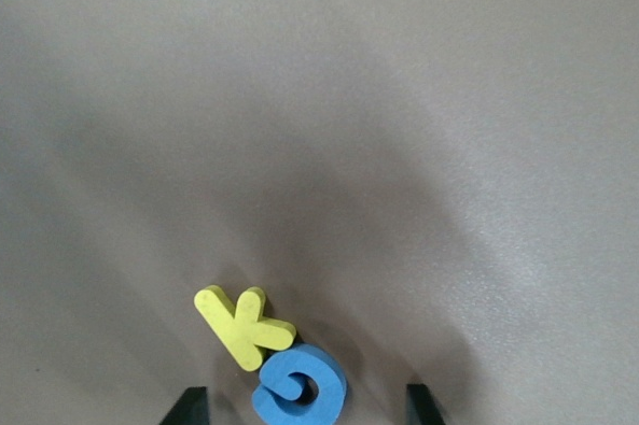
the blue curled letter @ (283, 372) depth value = 5.6 inches
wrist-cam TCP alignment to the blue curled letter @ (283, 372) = 0.2 inches to the left, 0.8 inches up
